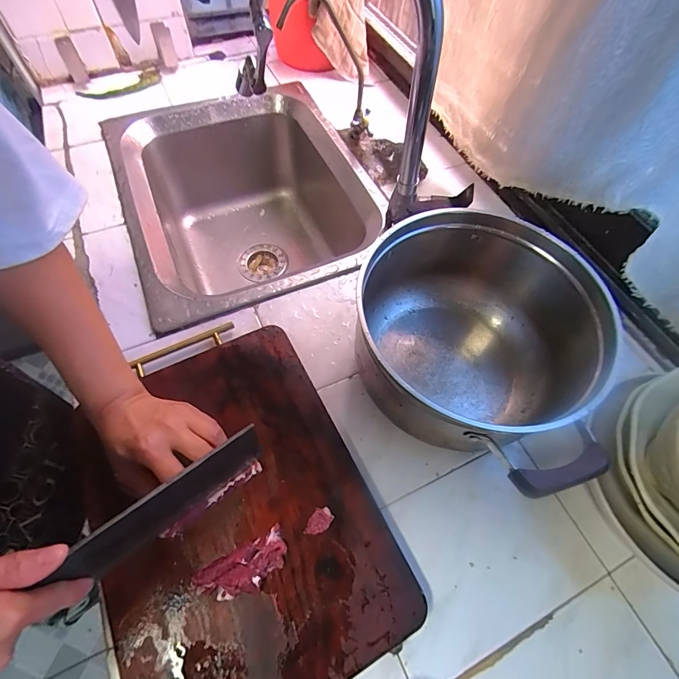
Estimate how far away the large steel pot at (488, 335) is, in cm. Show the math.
Opposite edges: (523, 220), (523, 494)
True span ≈ 30.5 cm
Apparent span = 494 − 220 = 274 px
Focal length ≈ 370 px
Depth = focal length × true span ÷ apparent span = 370 × 30.5 ÷ 274 = 41.2 cm
